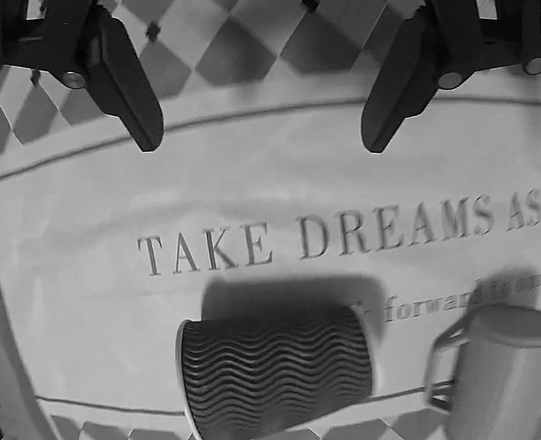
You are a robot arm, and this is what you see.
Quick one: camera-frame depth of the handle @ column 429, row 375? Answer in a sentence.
The handle @ column 429, row 375 appears at a camera distance of 217 mm.
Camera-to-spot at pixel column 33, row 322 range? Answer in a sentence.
Measured from the camera, the spot at pixel column 33, row 322 is 234 mm away.
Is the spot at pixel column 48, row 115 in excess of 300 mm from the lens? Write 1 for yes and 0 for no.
0
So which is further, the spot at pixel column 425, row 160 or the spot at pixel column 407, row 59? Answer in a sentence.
When the spot at pixel column 425, row 160 and the spot at pixel column 407, row 59 are compared by camera distance, the farther is the spot at pixel column 425, row 160.
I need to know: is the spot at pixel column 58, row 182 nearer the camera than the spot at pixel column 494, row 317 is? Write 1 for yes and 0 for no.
0
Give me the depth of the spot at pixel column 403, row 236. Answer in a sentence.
The spot at pixel column 403, row 236 appears at a camera distance of 212 mm.
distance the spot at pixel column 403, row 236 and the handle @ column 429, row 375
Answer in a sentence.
The distance separating the spot at pixel column 403, row 236 and the handle @ column 429, row 375 is roughly 117 mm.
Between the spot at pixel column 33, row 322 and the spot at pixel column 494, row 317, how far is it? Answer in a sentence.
A string stretched from the spot at pixel column 494, row 317 to the spot at pixel column 33, row 322 would measure 386 mm.
